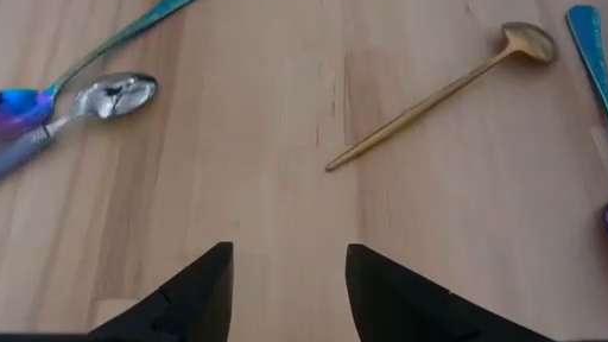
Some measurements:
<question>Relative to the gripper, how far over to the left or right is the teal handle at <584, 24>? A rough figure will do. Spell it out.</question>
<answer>right: eight inches</answer>
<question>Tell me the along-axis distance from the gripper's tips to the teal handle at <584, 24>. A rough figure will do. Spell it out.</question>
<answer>seven inches</answer>
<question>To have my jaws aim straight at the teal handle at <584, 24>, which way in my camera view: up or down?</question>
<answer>up</answer>
